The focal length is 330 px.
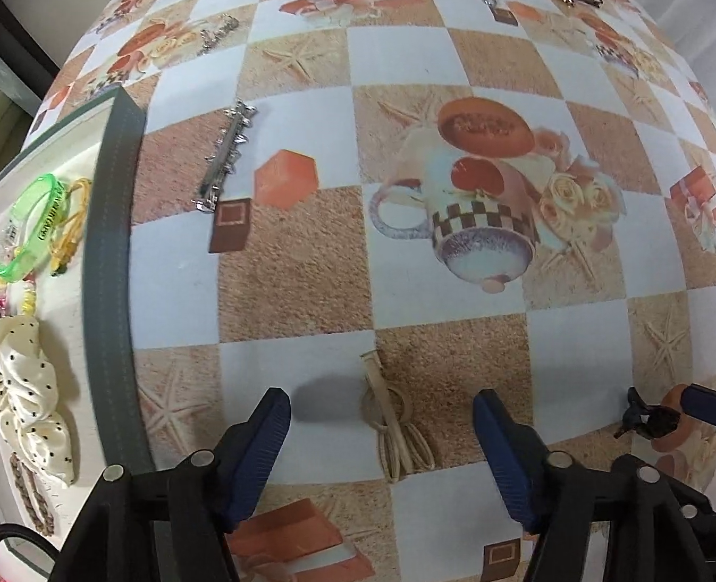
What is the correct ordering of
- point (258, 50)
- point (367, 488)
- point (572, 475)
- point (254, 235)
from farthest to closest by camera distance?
point (258, 50) → point (254, 235) → point (367, 488) → point (572, 475)

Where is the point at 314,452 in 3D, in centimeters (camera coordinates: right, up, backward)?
(-1.9, -6.5, -12.2)

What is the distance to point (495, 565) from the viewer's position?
0.349 ft

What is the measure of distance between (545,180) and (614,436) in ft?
0.45

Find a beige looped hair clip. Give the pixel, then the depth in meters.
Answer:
(395, 423), 0.123 meters

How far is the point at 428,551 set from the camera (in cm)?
11.1

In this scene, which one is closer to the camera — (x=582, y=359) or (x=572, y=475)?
(x=572, y=475)

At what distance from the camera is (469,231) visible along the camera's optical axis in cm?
13.6

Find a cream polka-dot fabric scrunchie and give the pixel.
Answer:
(20, 391)

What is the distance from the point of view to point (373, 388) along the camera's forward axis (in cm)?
12.6

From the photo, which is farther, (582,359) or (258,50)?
(258,50)

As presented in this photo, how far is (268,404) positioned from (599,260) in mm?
164

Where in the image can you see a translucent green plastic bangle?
(41, 229)

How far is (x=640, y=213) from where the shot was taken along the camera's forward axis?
0.450ft

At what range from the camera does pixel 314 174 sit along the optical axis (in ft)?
0.47

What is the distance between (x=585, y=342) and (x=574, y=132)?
0.406ft

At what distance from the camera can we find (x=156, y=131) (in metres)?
0.15

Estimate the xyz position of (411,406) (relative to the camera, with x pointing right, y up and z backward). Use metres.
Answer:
(0.021, -0.046, -0.124)

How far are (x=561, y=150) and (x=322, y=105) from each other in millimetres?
131

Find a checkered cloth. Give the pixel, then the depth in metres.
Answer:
(292,275), 0.135 metres

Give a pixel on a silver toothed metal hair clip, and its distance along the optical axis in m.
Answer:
[225, 158], 0.145 m

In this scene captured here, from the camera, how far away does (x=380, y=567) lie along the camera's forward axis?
4.34 inches
